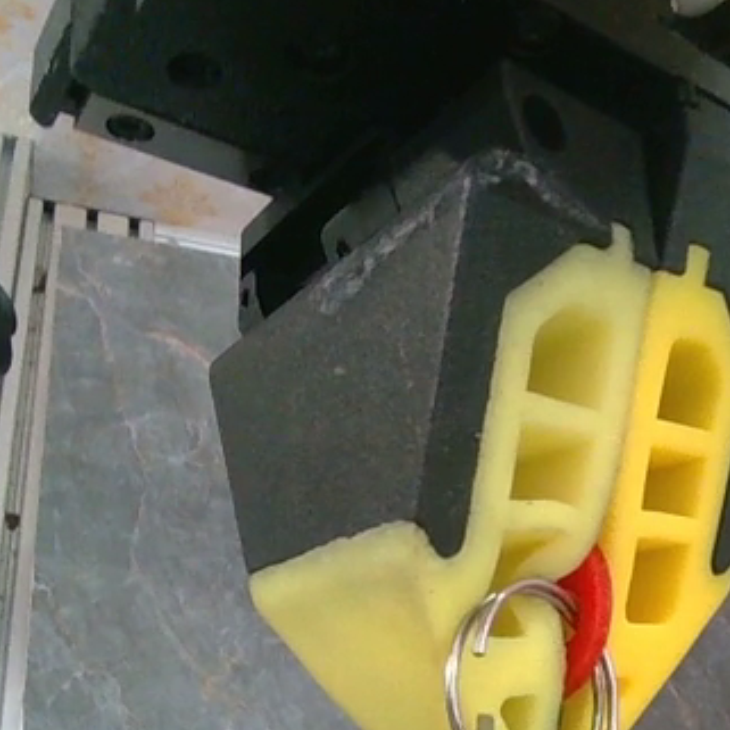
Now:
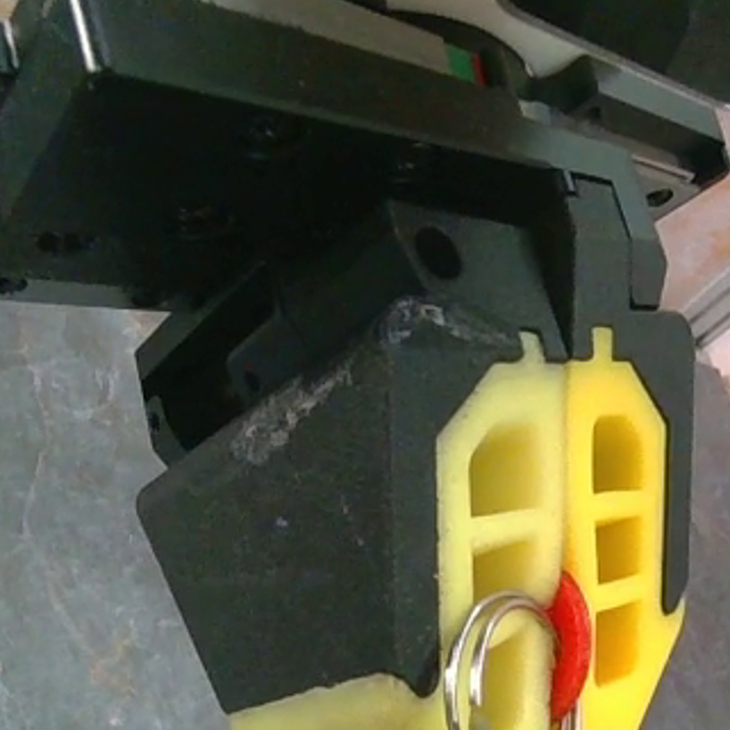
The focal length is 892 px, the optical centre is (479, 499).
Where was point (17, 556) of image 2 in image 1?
[127, 589]
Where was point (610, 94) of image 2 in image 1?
moved
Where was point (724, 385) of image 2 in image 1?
out of view
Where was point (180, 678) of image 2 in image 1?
[287, 691]
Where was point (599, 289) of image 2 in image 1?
moved
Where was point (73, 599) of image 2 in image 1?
[181, 624]
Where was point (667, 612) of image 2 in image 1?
moved
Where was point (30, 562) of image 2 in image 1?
[140, 594]
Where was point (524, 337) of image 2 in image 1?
moved
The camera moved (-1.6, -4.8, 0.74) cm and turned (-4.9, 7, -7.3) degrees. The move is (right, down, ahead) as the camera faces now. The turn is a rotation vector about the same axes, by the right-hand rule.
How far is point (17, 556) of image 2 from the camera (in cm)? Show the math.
In image 1: (127, 589)
Lens distortion: small
With the camera's turn undone = (127, 589) rotated by (4.9, -7, 7.3) degrees = (-9, 460)
Shift in y = 460 − 556 = -96 px
Pixels from centre = 460 − 499 = -39 px
Depth = (focal length × move down − pixels from centre × move ahead) ÷ shift = (892 × (-4.8) − (-39) × 0.74) ÷ (-96) = (-4281.6 − (-28.86)) ÷ (-96) = -4252.74 ÷ (-96) = 44.3 cm
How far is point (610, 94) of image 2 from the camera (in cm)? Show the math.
In image 1: it moved, so can't triangulate
Depth ≈ 11.5 cm
